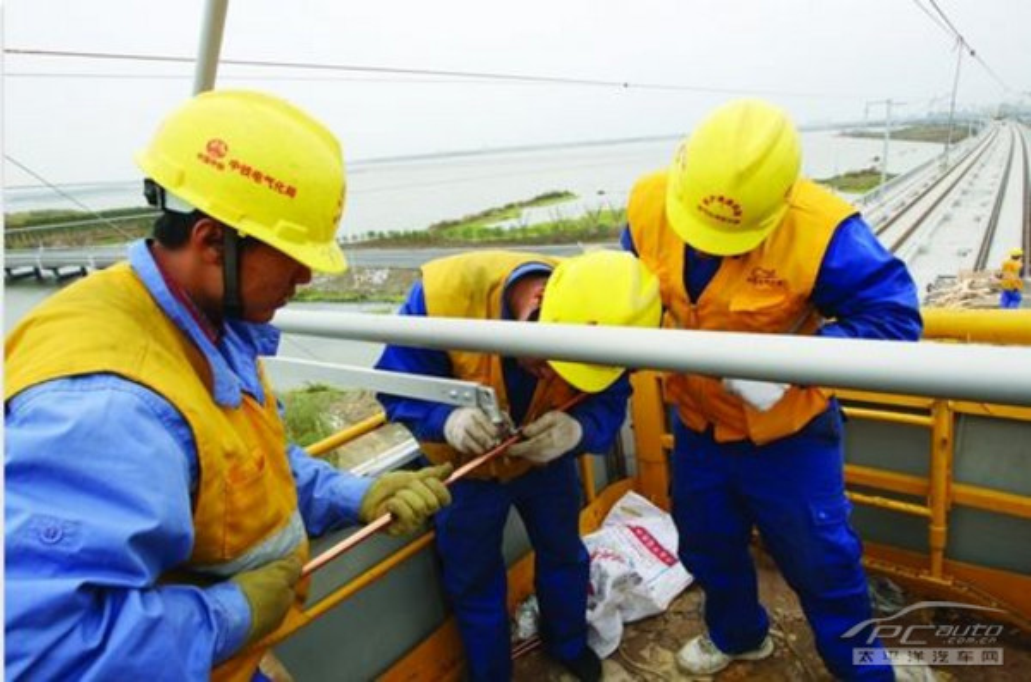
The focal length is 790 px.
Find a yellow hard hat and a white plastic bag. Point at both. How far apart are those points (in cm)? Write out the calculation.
Yellow hard hat: pixel (255, 170), depth: about 110.4 cm
White plastic bag: pixel (631, 569), depth: about 221.5 cm
Offset across the image: about 111.6 cm
Depth offset = 221.5 - 110.4 = 111.1 cm
Total distance = sqrt(offset across the image^2 + depth offset^2) = sqrt(111.6^2 + 111.1^2) = 157.5 cm
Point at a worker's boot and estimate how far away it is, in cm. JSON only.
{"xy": [713, 657], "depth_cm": 197.4}
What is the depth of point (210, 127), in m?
1.11
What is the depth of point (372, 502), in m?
1.44
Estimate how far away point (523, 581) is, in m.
2.23
